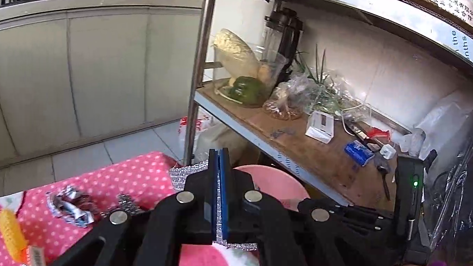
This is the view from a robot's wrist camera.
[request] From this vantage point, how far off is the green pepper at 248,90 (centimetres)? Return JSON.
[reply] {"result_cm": 61}
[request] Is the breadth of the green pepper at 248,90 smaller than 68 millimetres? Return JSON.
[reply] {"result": false}
